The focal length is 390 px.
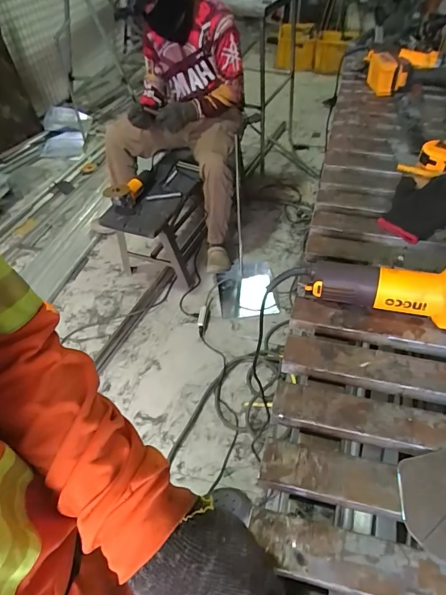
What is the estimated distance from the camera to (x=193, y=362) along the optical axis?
156.4 cm

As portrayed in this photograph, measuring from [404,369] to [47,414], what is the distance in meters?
0.41

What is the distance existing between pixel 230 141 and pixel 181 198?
0.33 m

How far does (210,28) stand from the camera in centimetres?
151.1

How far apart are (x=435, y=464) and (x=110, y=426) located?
13.17 inches

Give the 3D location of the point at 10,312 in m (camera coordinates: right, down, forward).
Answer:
(-0.159, 0.012, 0.299)

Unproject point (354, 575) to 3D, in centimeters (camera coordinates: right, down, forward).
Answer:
(11.9, 25.2, 32.6)

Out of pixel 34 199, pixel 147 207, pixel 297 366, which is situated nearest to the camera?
pixel 297 366

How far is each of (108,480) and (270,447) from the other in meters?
0.20

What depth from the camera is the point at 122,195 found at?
5.007 ft

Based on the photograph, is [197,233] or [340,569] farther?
[197,233]

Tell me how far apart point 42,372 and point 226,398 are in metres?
1.18

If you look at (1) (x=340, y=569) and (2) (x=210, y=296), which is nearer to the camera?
(1) (x=340, y=569)

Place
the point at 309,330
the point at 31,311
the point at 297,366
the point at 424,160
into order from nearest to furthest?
the point at 31,311, the point at 297,366, the point at 309,330, the point at 424,160

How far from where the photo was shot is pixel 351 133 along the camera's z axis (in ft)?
3.10

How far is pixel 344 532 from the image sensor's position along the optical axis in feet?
1.15

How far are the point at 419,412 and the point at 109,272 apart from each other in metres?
1.74

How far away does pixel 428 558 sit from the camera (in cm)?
33.1

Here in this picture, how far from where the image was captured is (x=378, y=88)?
1027 millimetres

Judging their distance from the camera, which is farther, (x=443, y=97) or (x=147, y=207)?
(x=147, y=207)

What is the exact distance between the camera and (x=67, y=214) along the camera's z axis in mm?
2274

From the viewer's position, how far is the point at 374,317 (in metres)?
0.54

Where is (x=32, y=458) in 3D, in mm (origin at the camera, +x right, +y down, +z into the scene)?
(-141, 120, 285)
